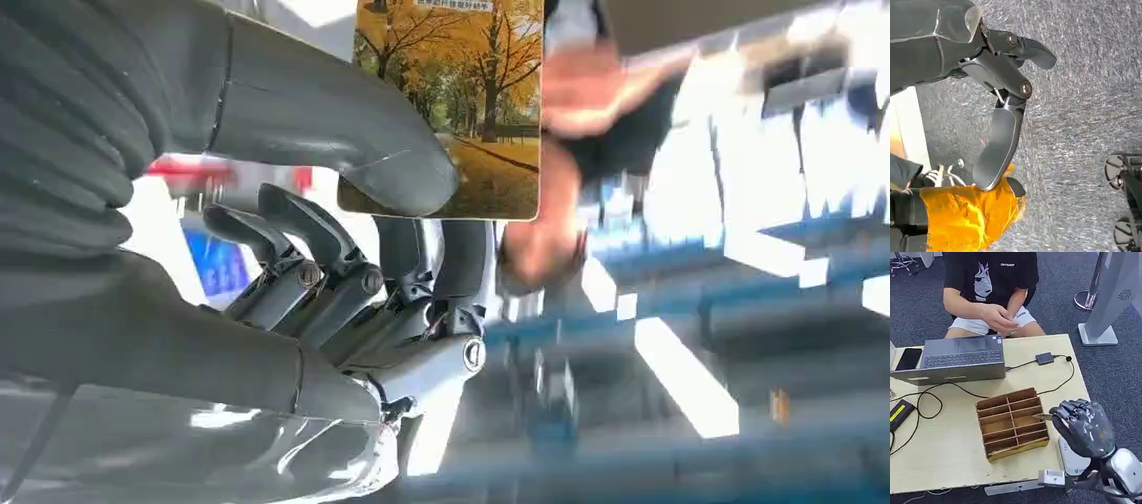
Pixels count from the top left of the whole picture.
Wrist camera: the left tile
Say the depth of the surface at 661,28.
28.0 cm
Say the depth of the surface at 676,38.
27.5 cm
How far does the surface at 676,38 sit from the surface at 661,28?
1.2 cm
